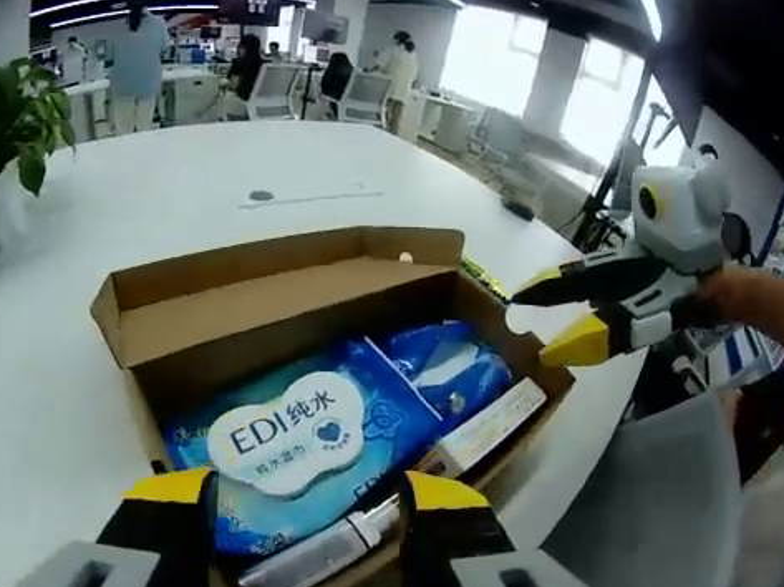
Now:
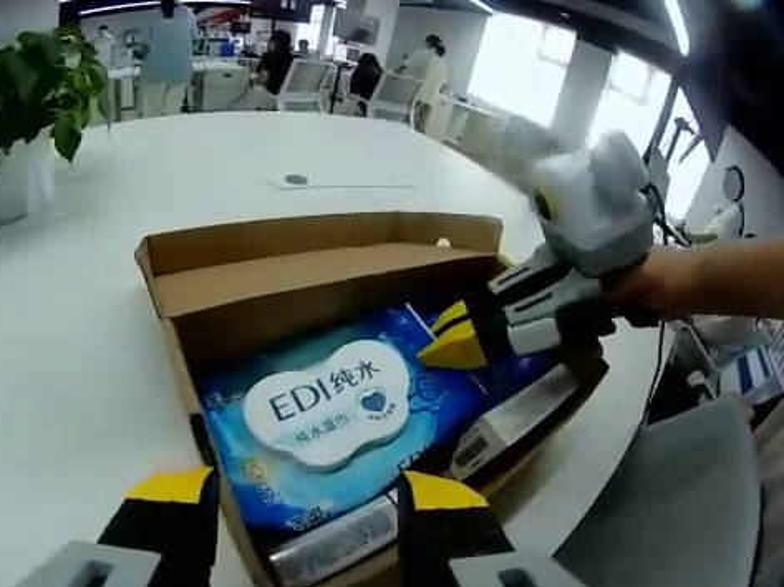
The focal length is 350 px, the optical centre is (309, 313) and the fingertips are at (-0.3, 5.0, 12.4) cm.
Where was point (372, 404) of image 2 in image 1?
[327, 434]
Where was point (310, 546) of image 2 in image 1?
[275, 569]
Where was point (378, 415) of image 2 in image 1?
[333, 445]
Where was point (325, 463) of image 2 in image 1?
[285, 492]
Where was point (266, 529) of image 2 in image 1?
[232, 555]
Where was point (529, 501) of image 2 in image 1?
[497, 514]
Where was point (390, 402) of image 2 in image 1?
[344, 431]
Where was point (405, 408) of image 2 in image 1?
[360, 437]
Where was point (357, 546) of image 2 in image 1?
[319, 568]
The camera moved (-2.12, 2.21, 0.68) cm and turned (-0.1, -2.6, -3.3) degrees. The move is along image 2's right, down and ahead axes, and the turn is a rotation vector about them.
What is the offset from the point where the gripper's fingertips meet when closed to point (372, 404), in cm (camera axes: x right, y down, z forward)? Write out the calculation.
Match in image 1: (327, 434)
Lens distortion: small
With the camera's turn undone = (327, 434) rotated by (0.1, 2.6, 3.3) degrees = (336, 435)
Parallax in x = 336 - 372 = -36 px
Pixels from centre = 336 - 309 = 27 px
Depth = (focal length · move right - pixels from centre · move ahead) / parallax = (350 · (-2.12) - 27 · 0.68) / (-36) = (-742 - 18.36) / (-36) = -760.36 / (-36) = 21.1 cm
Right of the camera ≈ 3.9 cm
Down from the camera ≈ 5.7 cm
From the fingertips = (right, down, depth) - fingertips = (3.9, 5.7, 21.1) - (-0.3, 5.0, 12.4) = (4.2, 0.7, 8.7) cm
Between the fingers? no
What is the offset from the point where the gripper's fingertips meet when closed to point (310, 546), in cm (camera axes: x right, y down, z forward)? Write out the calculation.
Match in image 1: (275, 569)
Lens distortion: too large to triangulate
Depth ≈ 15.3 cm
Right of the camera ≈ 0.0 cm
Down from the camera ≈ 12.1 cm
From the fingertips = (right, down, depth) - fingertips = (0.0, 12.1, 15.3) - (-0.3, 5.0, 12.4) = (0.3, 7.1, 2.9) cm
Between the fingers? no
